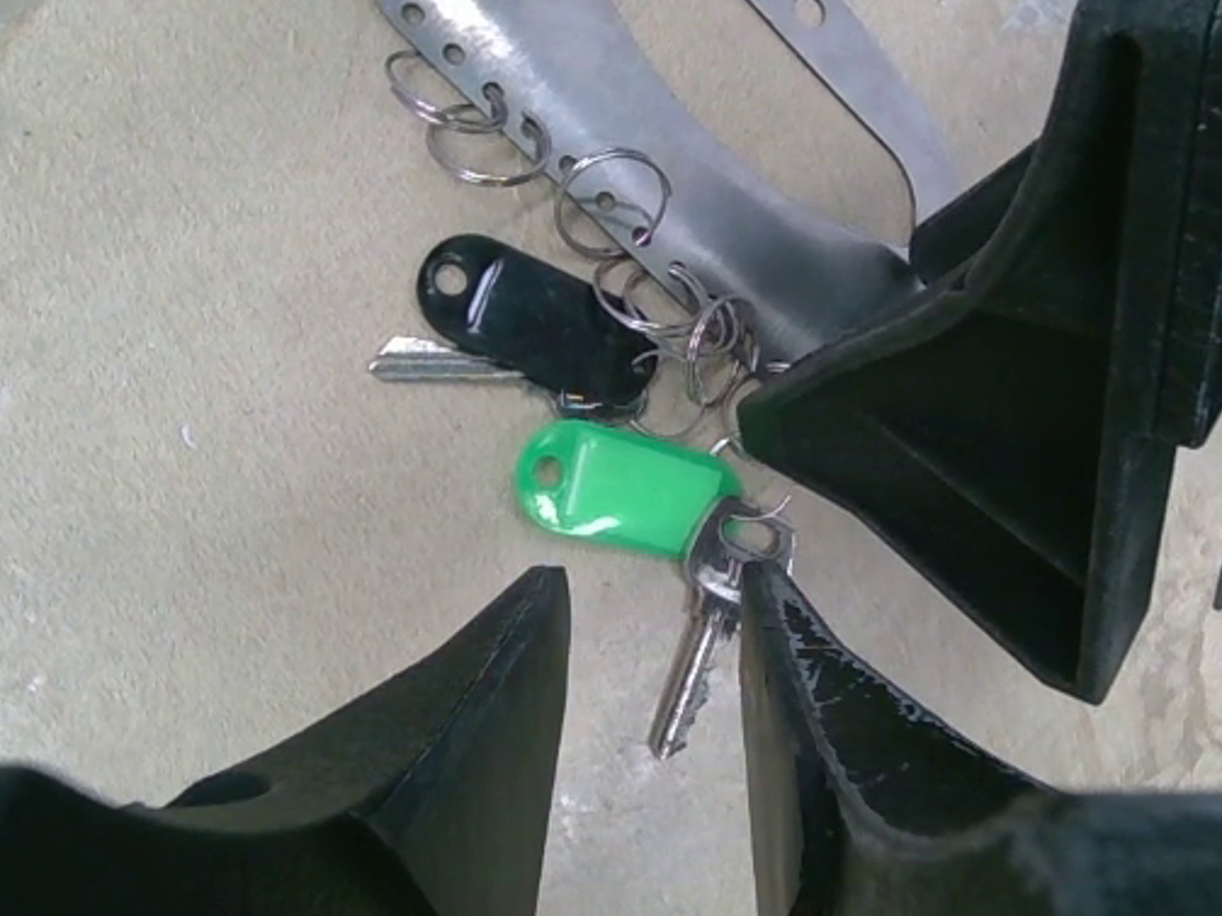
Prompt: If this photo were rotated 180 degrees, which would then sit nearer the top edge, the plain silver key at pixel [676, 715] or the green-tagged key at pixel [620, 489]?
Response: the plain silver key

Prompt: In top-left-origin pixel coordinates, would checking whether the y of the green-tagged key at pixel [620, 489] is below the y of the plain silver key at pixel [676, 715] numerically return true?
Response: yes

